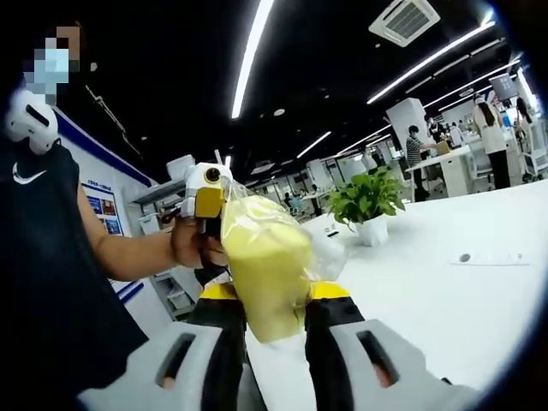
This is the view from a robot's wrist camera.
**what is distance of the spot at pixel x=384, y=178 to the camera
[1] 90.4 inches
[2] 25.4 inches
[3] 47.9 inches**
[2]

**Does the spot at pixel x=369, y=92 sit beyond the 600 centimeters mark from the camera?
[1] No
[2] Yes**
[1]

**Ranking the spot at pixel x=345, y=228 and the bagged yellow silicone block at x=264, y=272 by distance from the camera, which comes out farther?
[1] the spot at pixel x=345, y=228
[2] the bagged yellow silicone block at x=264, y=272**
[1]

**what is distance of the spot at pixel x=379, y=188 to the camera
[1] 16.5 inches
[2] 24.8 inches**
[2]

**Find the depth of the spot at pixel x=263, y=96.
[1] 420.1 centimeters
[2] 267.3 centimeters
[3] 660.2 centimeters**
[2]

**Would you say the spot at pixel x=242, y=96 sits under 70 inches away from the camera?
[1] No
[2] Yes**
[1]

